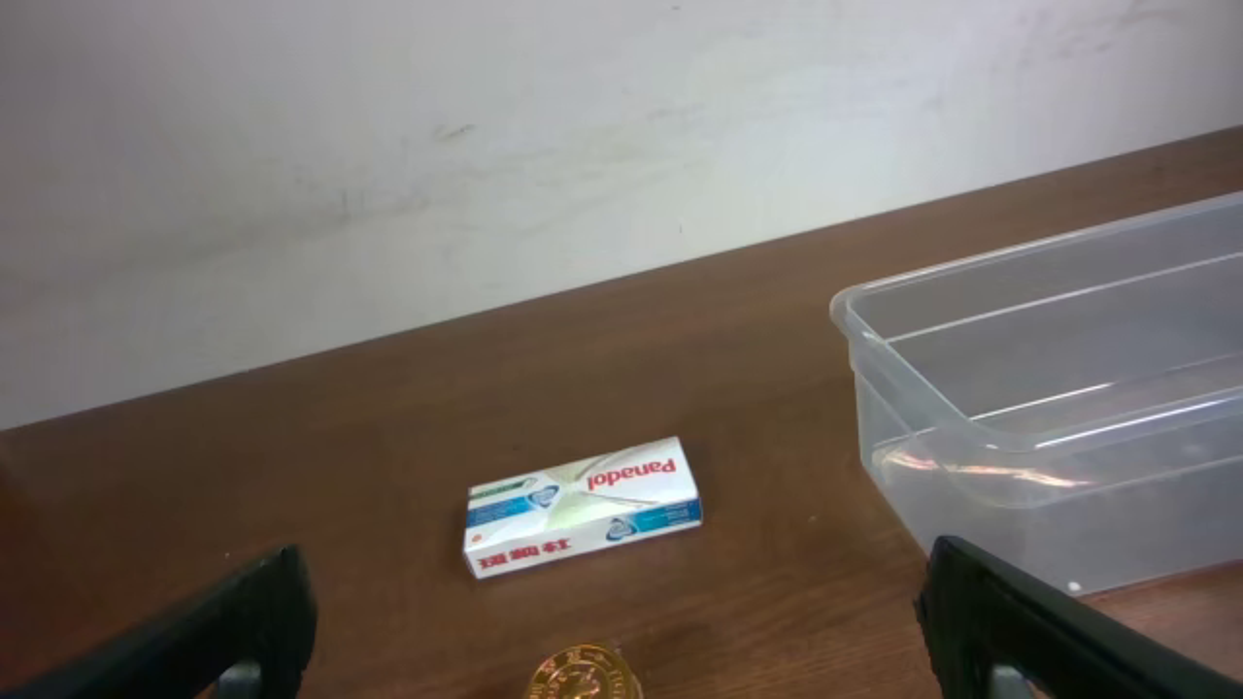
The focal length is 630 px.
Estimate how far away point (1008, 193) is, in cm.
62.2
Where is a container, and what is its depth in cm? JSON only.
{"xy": [1045, 352], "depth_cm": 33.2}
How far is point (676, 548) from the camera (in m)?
0.323
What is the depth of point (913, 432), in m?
0.255
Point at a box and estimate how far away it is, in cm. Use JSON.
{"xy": [597, 503], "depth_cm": 32.7}
